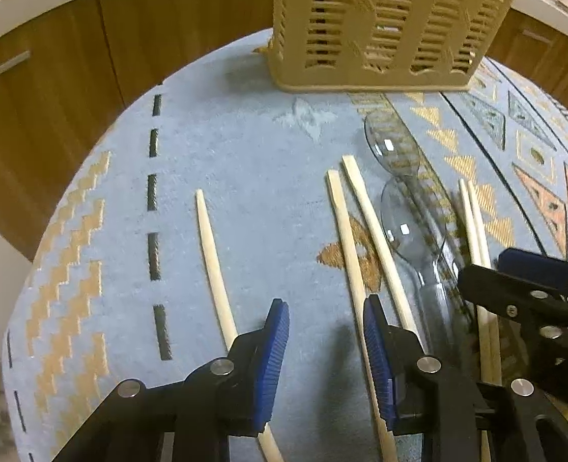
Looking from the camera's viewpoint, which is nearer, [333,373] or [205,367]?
[205,367]

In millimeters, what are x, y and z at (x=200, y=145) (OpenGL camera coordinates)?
(-54, 53, -189)

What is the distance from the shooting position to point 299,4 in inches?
6.15

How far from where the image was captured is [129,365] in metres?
0.126

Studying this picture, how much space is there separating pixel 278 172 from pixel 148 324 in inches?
4.27

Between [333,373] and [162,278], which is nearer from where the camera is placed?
[333,373]

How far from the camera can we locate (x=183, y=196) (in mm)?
170

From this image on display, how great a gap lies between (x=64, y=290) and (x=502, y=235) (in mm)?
262

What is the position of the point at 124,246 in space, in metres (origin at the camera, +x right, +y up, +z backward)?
(-0.087, -0.008, -0.155)

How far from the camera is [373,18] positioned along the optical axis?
0.166 meters

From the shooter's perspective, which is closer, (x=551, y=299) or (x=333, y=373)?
(x=551, y=299)

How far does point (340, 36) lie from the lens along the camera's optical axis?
0.585ft

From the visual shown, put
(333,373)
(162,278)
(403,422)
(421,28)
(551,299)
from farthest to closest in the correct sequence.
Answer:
(421,28), (162,278), (333,373), (551,299), (403,422)

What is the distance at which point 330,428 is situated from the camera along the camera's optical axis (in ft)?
0.376

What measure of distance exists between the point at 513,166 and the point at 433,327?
0.154 m

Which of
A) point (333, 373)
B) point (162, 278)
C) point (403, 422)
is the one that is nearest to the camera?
point (403, 422)

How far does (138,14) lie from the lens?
0.281 m

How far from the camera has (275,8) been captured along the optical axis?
0.604 ft

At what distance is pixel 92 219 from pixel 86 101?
0.307 metres

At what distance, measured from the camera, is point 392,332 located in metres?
0.091

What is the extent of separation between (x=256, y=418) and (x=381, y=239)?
114 millimetres

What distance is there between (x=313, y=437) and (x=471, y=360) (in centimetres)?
8.6

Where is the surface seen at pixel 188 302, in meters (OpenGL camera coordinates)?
(-0.046, -0.034, -0.142)
